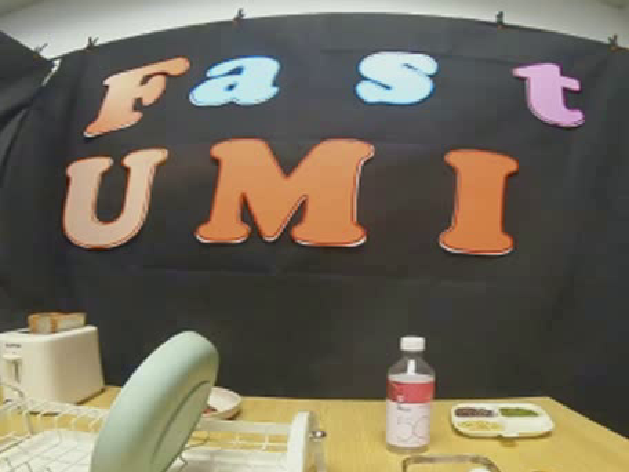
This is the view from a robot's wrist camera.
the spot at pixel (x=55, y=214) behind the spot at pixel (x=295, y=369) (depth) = 14.6 cm
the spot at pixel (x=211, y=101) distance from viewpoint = 101.1 cm
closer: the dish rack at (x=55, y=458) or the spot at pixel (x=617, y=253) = the dish rack at (x=55, y=458)
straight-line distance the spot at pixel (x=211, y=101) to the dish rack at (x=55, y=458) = 88.0 cm
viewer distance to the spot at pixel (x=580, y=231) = 85.2 cm
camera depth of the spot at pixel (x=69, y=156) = 104.3 cm
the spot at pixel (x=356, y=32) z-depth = 100.6 cm
